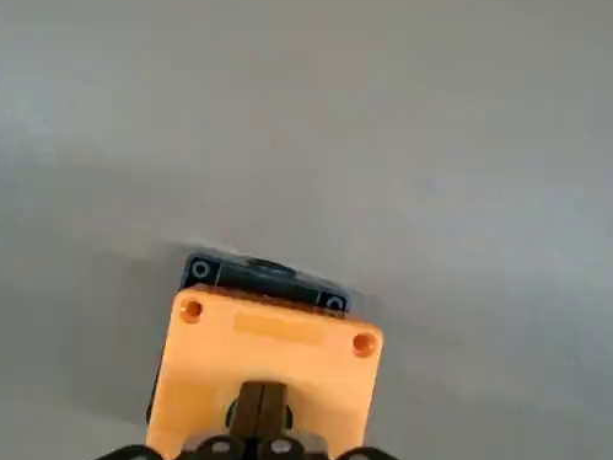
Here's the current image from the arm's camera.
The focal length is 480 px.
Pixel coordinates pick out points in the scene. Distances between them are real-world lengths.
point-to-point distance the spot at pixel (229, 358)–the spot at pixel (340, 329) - 37 millimeters
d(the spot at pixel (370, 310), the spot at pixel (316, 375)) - 80 millimeters
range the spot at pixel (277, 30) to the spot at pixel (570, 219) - 165 millimeters
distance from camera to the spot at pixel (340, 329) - 154 millimeters
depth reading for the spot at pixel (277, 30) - 219 millimeters
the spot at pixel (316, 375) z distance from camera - 152 millimeters
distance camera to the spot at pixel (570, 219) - 232 millimeters
